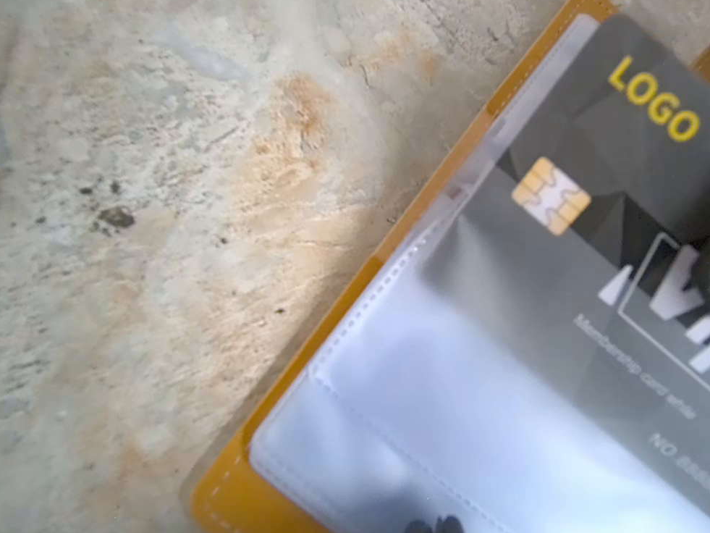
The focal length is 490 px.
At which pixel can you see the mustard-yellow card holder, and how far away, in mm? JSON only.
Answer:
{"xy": [288, 527], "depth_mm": 96}

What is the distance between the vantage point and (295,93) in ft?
0.381

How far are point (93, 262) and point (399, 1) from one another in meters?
0.091

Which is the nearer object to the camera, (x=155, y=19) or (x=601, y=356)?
(x=601, y=356)

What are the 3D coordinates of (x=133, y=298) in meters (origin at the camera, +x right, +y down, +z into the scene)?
(-0.042, 0.006, 0.103)

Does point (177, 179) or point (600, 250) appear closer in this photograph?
point (600, 250)

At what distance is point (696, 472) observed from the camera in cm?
7.8

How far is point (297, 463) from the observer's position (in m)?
0.097

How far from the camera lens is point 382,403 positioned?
0.097m

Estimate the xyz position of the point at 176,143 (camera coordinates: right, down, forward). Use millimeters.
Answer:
(-36, -24, 110)

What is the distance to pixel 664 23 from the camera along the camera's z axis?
14.1 centimetres

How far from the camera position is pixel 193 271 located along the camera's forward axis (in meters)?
0.106

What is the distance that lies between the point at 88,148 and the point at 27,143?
1.0 centimetres

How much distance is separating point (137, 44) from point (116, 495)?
8.5cm

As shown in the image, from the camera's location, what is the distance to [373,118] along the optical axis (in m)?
0.118

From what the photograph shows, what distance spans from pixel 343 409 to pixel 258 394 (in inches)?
0.71

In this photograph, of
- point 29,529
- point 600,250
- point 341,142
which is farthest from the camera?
point 341,142

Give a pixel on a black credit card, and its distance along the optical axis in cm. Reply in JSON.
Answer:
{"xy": [627, 158], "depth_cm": 7.0}

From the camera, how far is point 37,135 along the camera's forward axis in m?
0.106
